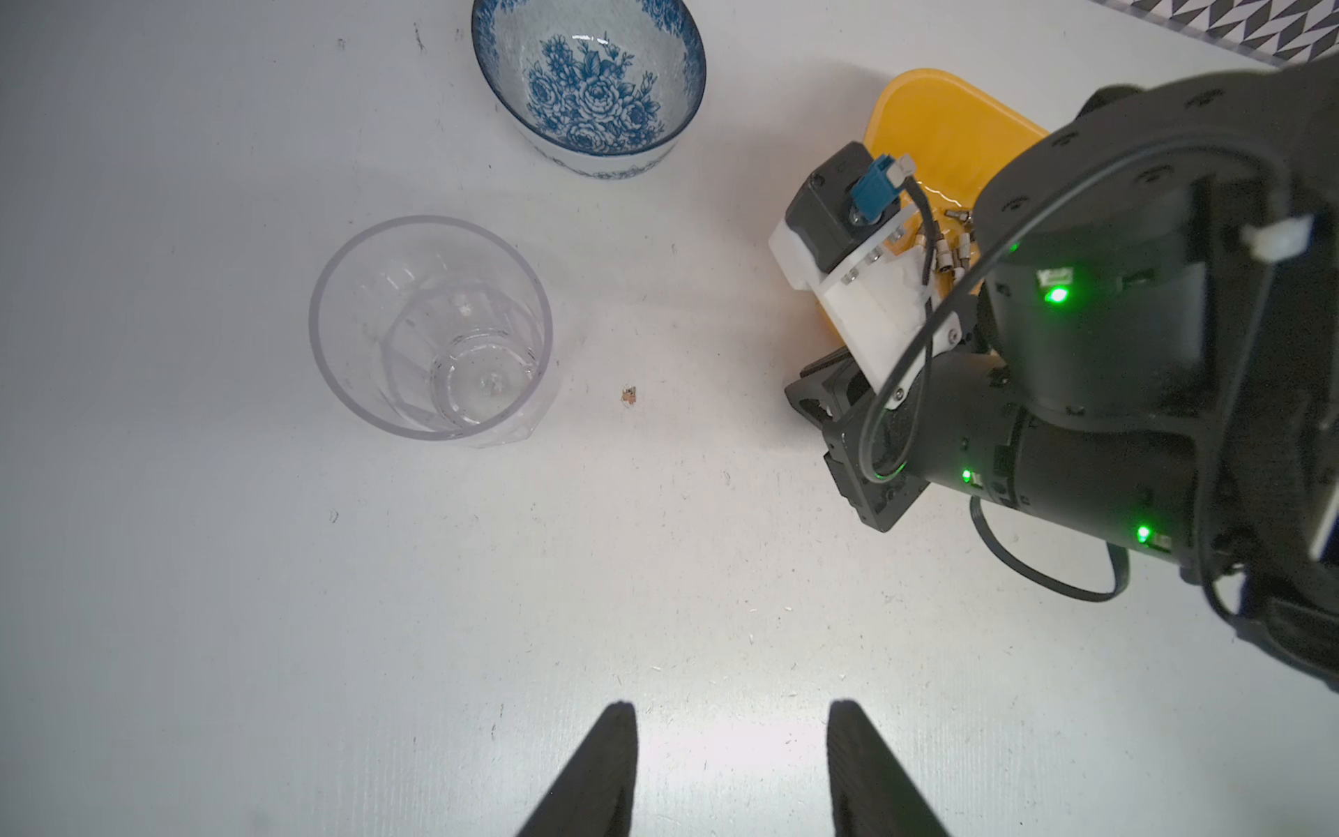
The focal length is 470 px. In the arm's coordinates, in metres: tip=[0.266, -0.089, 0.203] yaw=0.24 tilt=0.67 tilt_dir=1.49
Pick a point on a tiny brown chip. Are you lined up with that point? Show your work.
Tiny brown chip: at (628, 394)
Where the gripper would land if lowered straight down: (613, 580)
Offset right in the picture ≈ 0.006 m
Offset up in the picture ≈ 0.101 m
Picture right, in the arm's axes = (cos(yaw), sin(yaw)) = (cos(0.24), sin(0.24)) = (0.971, 0.238)
Picture up, in the arm's axes = (-sin(yaw), cos(yaw)) = (-0.238, 0.971)
Move = offset right × picture right + offset up × picture up = 0.006 × (0.971, 0.238) + 0.101 × (-0.238, 0.971) = (-0.018, 0.099) m
New position = tip + move = (0.266, -0.089) + (-0.018, 0.099) = (0.248, 0.010) m
Distance to move = √((-0.018)² + 0.099²) = 0.101 m
Lined up (within 0.02 m)? 0.101 ≥ 0.02, so no
